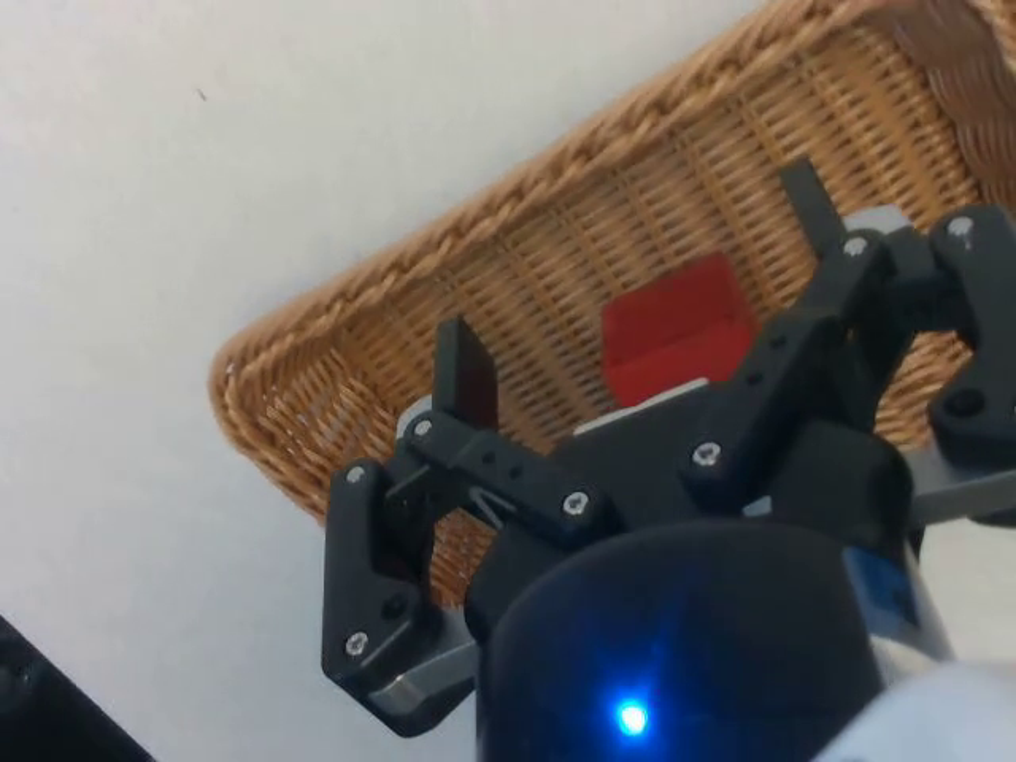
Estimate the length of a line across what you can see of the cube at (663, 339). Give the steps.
Actual size ≈ 5.4 cm
Endpoints: (601, 367), (748, 302)
Size in pixels = √((748 - 601)² + (367 - 302)²) = 161 px
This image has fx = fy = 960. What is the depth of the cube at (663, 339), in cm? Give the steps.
Distance = focal length · actual size / size in pixels = 960 · 5.4 / 161 = 32.2 cm
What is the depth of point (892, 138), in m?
0.33
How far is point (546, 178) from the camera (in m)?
0.29
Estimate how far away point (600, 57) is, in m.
0.34
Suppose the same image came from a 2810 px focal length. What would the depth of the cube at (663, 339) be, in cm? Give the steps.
Distance = focal length · actual size / size in pixels = 2810 · 5.4 / 161 = 94.2 cm
